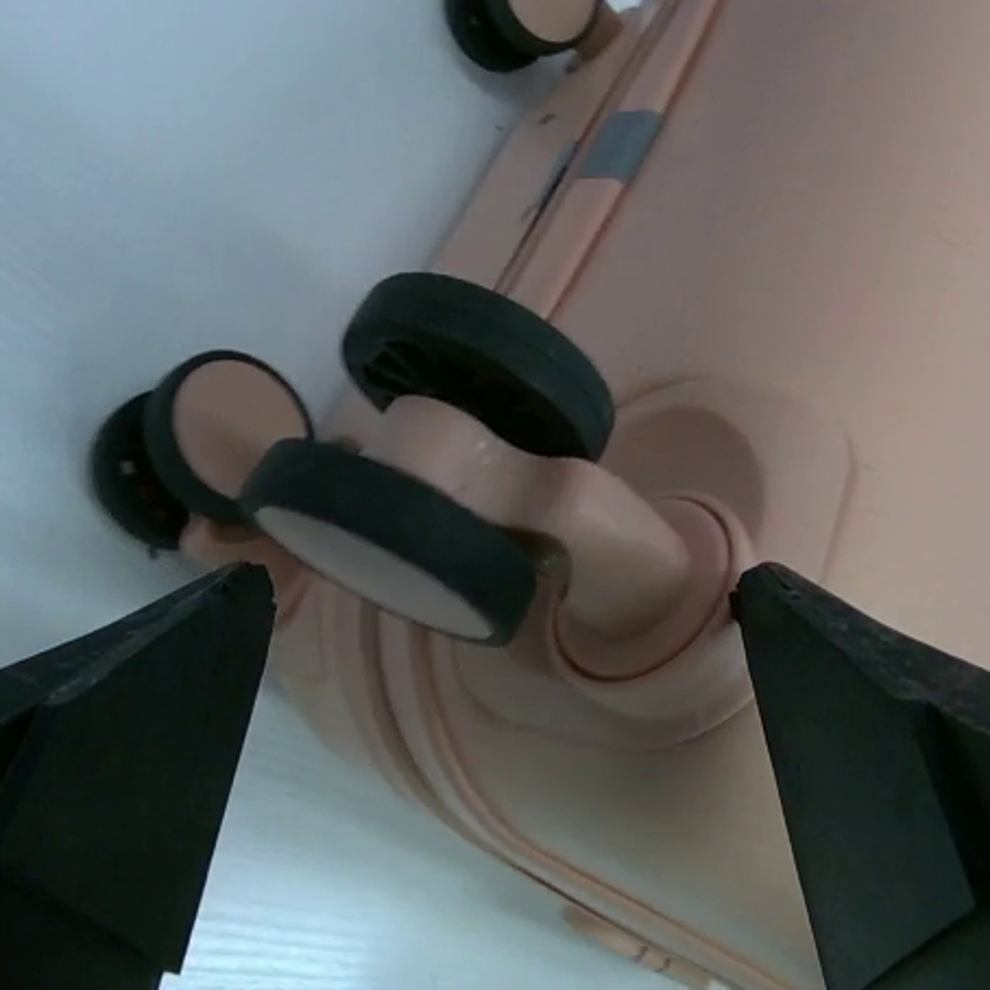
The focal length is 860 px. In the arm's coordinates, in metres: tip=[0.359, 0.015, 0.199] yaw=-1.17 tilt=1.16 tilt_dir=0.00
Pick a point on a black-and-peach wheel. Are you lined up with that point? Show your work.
Black-and-peach wheel: pixel (404, 533)
Going straight down, the gripper lands at: (502, 571)
Gap right in the image ≈ -0.021 m
Gap up in the image ≈ 0.005 m
Image right, in the arm's axes = (cos(yaw), sin(yaw)) = (cos(-1.17), sin(-1.17)) = (0.390, -0.921)
Image up, in the arm's axes = (-sin(yaw), cos(yaw)) = (0.921, 0.390)
Move = gap right * image right + gap up * image up = -0.021 * (0.390, -0.921) + 0.005 * (0.921, 0.390) = (-0.004, 0.021) m
Target = tip + move = (0.359, 0.015) + (-0.004, 0.021) = (0.355, 0.036) m
Distance to move = sqrt((-0.004)^2 + 0.021^2) = 0.021 m
Lined up (within 0.02 m)? 0.021 >= 0.02, so no
